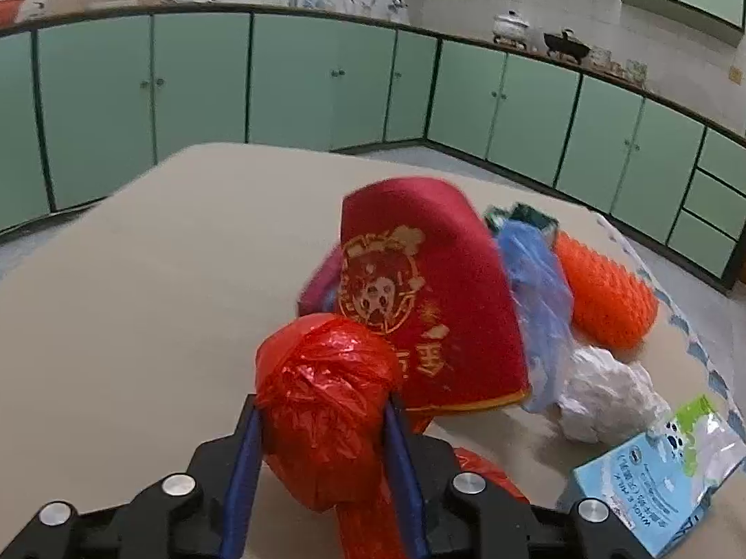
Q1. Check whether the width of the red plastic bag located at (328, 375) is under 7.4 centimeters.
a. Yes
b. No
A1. a

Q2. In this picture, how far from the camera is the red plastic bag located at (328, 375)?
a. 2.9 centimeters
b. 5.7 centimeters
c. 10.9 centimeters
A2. c

